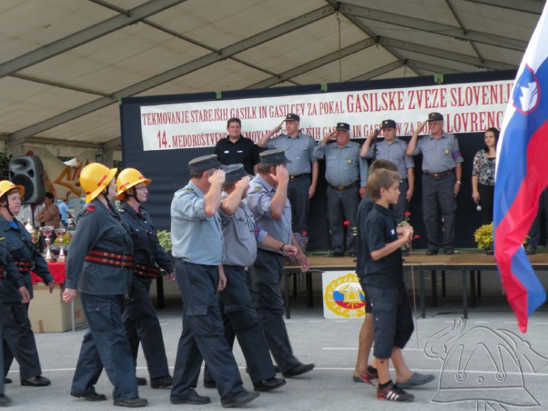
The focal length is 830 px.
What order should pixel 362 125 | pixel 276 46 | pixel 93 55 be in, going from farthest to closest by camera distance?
pixel 276 46
pixel 93 55
pixel 362 125

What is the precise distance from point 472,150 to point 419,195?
0.96 m

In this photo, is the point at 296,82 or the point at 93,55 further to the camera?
the point at 296,82

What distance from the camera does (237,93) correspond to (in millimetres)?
11980

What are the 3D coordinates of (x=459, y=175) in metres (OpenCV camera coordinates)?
(2.52, -0.41, 11.27)

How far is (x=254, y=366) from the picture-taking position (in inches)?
256

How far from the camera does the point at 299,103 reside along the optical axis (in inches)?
469

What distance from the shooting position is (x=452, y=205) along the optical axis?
1110 cm

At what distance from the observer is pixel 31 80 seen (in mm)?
16805

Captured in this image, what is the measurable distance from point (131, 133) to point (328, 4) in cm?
783

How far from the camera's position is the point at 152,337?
6866mm

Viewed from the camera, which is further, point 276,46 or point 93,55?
point 276,46

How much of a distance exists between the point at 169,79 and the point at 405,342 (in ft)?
47.2

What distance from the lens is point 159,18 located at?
15829 millimetres

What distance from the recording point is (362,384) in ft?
21.9

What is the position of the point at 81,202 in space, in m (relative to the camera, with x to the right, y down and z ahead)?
(-5.07, -0.07, 21.61)

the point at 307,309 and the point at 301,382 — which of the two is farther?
the point at 307,309

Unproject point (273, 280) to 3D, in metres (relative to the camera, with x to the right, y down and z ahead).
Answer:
(0.00, 0.64, 6.99)

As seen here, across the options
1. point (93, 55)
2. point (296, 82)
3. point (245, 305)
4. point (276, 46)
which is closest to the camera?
point (245, 305)

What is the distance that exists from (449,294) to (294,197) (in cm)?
302

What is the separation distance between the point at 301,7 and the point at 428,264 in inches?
369

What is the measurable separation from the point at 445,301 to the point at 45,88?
33.3ft

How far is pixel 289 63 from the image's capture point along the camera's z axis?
73.9 feet
